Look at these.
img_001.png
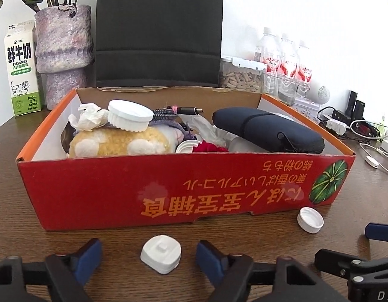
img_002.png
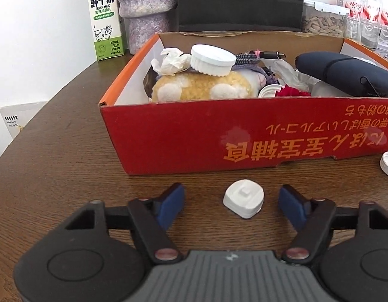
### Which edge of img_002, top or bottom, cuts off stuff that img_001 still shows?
top

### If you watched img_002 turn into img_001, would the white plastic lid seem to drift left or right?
left

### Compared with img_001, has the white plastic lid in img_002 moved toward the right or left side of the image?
right

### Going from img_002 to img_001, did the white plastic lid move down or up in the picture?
down

